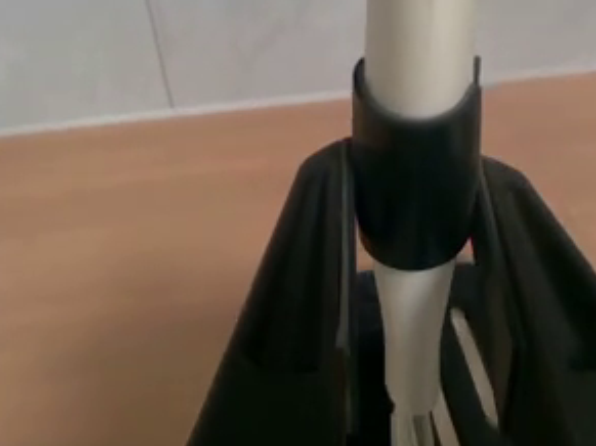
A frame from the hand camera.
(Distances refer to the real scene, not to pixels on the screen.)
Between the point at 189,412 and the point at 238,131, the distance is 29.3 centimeters.
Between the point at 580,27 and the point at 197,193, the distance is 43.5 centimeters.
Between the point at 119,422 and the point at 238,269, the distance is 13.7 centimeters.
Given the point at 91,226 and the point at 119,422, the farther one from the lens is the point at 91,226.
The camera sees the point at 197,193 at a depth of 56.5 centimeters.
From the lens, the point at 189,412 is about 41.3 centimeters away.
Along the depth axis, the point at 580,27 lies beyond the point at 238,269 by 17.5 centimeters.
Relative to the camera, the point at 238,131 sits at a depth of 62.9 centimeters.
